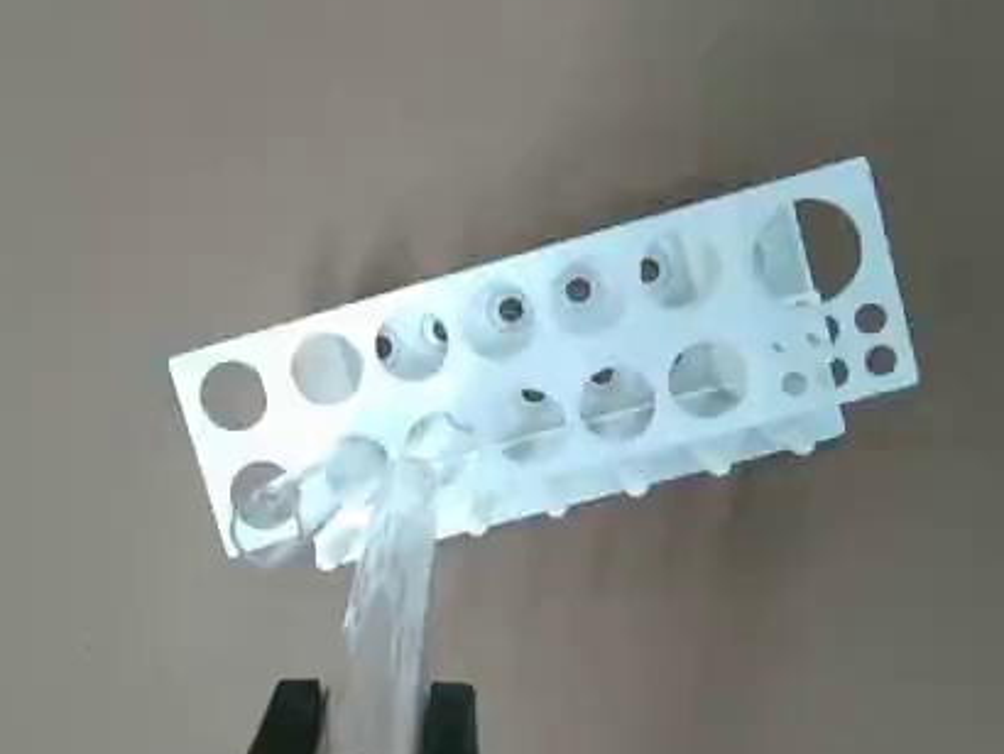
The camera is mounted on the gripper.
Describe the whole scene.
A white test tube rack with round holes sits at an angle on a plain grey-brown surface. Dark gripper fingers at the bottom edge hold a clear tube that reaches over the rack. Another clear tube appears to be in the hole at the rack's lower left corner.
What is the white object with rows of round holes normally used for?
It is normally used to hold test tubes upright.
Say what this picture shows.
A gripper with dark fingers holds a clear tube over a white test tube rack on a plain brownish surface.
